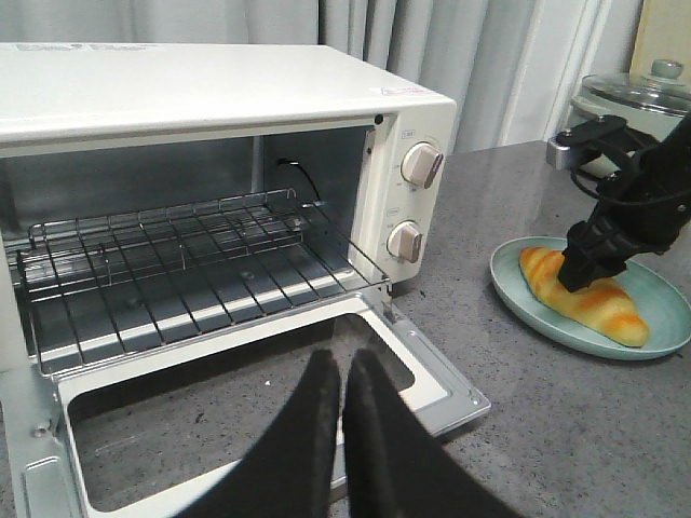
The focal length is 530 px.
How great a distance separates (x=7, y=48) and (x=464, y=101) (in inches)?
26.74

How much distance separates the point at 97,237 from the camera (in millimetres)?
505

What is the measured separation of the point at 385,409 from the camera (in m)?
0.09

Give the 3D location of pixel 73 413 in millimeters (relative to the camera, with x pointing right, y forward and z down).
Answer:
(-180, 355, 117)

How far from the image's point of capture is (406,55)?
2.544ft

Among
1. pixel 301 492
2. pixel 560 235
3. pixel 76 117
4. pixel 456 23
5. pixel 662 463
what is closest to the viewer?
pixel 301 492

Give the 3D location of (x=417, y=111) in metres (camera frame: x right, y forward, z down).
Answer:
(0.055, 0.413, -0.097)

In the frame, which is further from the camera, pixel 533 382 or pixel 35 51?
pixel 533 382

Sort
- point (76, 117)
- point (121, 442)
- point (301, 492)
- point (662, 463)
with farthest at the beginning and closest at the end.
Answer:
point (662, 463) → point (121, 442) → point (76, 117) → point (301, 492)

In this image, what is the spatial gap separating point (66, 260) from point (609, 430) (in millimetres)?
469

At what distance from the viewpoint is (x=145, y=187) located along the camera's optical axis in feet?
1.82

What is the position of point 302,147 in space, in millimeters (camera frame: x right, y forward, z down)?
(-42, 516, -87)

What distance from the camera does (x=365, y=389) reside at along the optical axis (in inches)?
3.63

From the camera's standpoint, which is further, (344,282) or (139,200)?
(139,200)

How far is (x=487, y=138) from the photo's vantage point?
97.2 cm

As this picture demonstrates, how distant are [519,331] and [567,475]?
152 millimetres

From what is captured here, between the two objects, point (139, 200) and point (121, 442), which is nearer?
point (121, 442)

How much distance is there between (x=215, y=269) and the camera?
1.597 ft

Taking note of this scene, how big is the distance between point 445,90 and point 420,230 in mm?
460

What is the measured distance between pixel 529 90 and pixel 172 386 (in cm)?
80.8

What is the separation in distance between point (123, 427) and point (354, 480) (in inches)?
12.86

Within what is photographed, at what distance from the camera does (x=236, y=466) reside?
0.230 ft

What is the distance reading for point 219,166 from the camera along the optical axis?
1.915 ft
